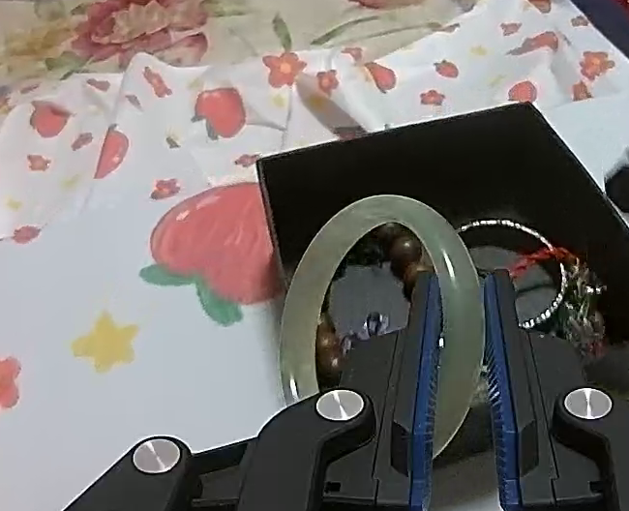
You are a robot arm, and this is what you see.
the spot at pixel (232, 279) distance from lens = 281 mm
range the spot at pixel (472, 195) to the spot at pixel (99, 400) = 199 mm
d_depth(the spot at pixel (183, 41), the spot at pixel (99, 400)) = 703 mm
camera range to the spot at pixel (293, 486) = 72 mm
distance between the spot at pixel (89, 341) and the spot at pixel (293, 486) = 220 mm
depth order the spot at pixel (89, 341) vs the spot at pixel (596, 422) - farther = The spot at pixel (89, 341)
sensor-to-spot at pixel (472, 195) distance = 277 mm
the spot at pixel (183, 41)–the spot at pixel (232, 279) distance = 785 mm
